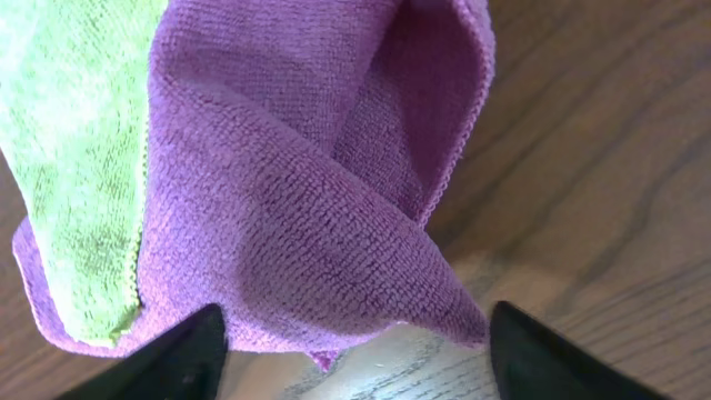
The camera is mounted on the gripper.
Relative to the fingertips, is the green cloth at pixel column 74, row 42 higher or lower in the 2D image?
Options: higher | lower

higher

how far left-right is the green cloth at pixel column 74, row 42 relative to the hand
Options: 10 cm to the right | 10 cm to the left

10 cm to the left

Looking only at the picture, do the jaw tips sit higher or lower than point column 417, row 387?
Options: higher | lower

higher

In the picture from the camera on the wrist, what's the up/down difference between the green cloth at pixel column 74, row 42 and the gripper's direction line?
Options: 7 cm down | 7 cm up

7 cm up

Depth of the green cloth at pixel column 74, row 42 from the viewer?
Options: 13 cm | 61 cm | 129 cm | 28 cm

13 cm

